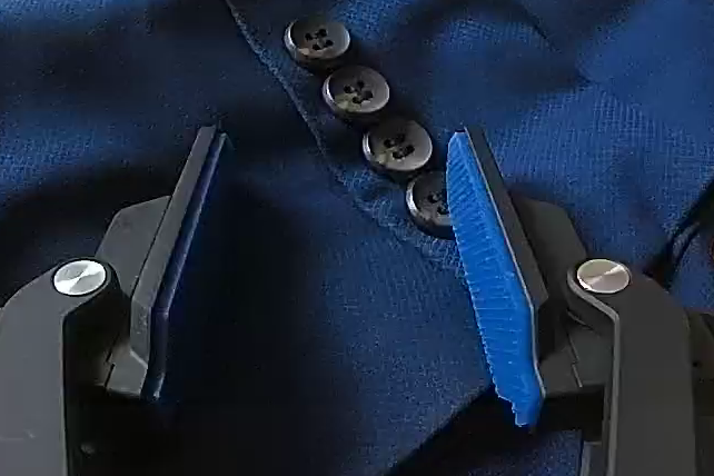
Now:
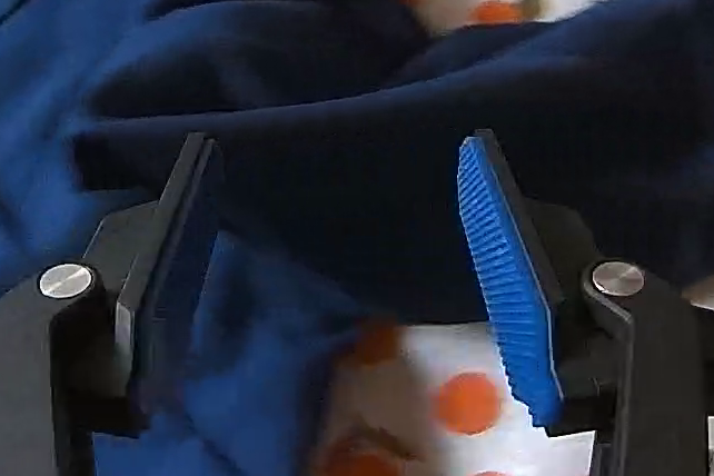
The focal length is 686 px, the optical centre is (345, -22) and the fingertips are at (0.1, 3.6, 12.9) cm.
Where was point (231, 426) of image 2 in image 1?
[642, 74]
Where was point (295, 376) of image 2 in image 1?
[703, 25]
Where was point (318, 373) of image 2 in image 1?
out of view
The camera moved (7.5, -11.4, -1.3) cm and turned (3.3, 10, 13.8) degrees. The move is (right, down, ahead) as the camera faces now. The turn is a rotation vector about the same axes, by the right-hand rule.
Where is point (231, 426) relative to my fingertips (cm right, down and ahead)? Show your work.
Same point in image 1: (642, 74)
Lens distortion: too large to triangulate
Depth ≈ 16.0 cm
Right of the camera ≈ -3.2 cm
Down from the camera ≈ 12.5 cm
Offset = (right, down, depth) − fingertips = (-3.2, 12.5, 16.0) − (0.1, 3.6, 12.9) = (-3.3, 8.9, 3.1) cm
Between the fingers? no
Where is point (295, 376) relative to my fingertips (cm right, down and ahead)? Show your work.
Same point in image 1: (703, 25)
Lens distortion: too large to triangulate
Depth ≈ 17.4 cm
Right of the camera ≈ -1.4 cm
Down from the camera ≈ 11.5 cm
Offset = (right, down, depth) − fingertips = (-1.4, 11.5, 17.4) − (0.1, 3.6, 12.9) = (-1.5, 7.9, 4.5) cm
Between the fingers? no
